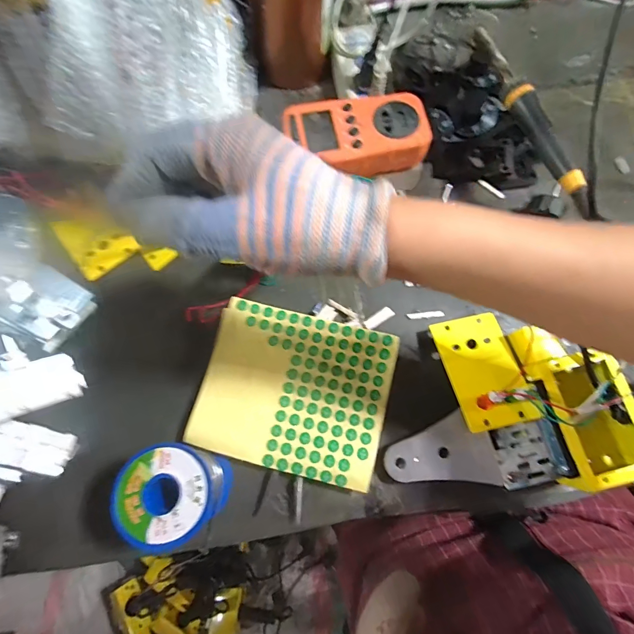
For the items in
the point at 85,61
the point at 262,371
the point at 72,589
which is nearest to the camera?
the point at 85,61

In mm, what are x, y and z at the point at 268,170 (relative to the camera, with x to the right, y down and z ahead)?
(-20, -61, 152)

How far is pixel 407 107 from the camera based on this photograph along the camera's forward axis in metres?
0.33

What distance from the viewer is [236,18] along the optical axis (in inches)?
13.25

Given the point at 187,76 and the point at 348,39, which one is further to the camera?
the point at 348,39

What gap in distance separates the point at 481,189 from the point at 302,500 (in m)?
0.35

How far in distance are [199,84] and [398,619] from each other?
522mm

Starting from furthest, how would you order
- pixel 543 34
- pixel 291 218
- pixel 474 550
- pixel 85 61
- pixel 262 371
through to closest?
pixel 543 34 → pixel 474 550 → pixel 262 371 → pixel 85 61 → pixel 291 218

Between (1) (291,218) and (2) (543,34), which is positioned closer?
(1) (291,218)

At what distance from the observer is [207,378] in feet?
1.03

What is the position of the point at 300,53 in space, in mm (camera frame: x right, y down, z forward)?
(-18, -287, 401)

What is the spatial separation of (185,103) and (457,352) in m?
0.29

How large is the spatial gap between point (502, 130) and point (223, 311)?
0.35 meters

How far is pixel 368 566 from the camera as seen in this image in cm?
45.4

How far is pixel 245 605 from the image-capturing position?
904 mm

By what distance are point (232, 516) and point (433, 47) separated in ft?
1.77

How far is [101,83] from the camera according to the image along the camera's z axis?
0.24 metres

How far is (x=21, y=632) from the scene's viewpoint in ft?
3.02

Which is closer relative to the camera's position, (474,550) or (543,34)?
(474,550)

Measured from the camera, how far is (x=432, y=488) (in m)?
0.31

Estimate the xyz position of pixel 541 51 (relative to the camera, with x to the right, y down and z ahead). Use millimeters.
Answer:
(287, -340, 471)

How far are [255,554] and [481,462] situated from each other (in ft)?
2.86

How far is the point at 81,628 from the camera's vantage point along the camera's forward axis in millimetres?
899
